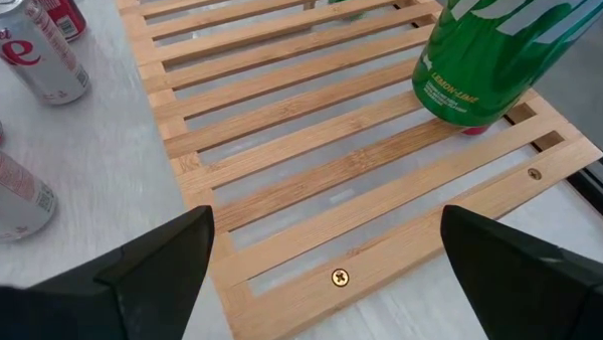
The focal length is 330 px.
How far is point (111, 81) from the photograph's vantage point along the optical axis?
444mm

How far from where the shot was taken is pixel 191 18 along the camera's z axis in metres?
0.255

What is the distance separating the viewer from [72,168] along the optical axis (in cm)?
37.5

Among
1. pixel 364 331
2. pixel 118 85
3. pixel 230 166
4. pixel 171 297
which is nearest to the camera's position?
pixel 171 297

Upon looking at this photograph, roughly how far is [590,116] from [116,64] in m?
2.124

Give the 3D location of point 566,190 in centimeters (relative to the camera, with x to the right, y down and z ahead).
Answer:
(33.3, 2.6, 40.6)

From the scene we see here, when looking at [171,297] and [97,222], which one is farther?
[97,222]

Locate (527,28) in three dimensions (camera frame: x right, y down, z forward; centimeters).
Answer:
(10.3, -6.4, 14.7)

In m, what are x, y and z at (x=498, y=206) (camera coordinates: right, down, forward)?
(0.117, 0.022, 0.192)

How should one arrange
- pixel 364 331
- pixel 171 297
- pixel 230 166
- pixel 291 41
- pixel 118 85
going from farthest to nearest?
pixel 118 85, pixel 364 331, pixel 291 41, pixel 230 166, pixel 171 297

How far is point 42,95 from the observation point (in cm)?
39.0

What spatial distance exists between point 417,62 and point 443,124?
4.7 centimetres

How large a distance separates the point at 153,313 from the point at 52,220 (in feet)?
1.178

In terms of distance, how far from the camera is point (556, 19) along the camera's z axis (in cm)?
14.1

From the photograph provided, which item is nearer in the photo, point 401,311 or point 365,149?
point 365,149

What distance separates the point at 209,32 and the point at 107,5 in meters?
0.378

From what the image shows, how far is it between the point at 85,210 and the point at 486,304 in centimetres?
38.7

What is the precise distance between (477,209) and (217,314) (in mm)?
246

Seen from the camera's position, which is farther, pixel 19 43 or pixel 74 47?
pixel 74 47

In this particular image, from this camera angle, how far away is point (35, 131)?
15.61 inches

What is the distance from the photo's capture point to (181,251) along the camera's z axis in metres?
0.081

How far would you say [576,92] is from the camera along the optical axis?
174.8 cm

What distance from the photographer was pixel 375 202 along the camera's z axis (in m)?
0.187
